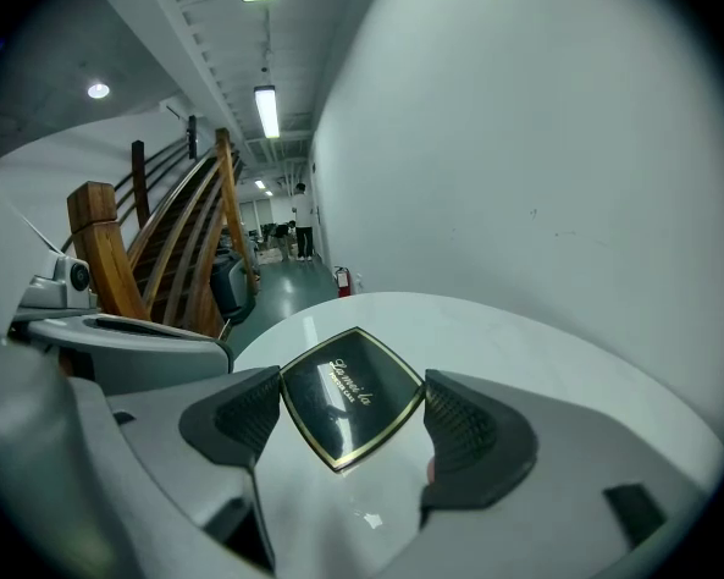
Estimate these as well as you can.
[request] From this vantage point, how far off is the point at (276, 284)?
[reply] Depth: 290.6 centimeters.
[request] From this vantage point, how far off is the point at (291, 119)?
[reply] Depth: 207.3 centimeters.
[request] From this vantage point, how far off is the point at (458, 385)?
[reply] Depth: 6.8 centimeters.
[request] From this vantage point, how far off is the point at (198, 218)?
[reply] Depth: 118.7 centimeters.
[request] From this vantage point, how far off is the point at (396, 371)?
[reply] Depth: 9.5 centimeters.
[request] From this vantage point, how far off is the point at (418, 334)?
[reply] Depth: 33.3 centimeters.
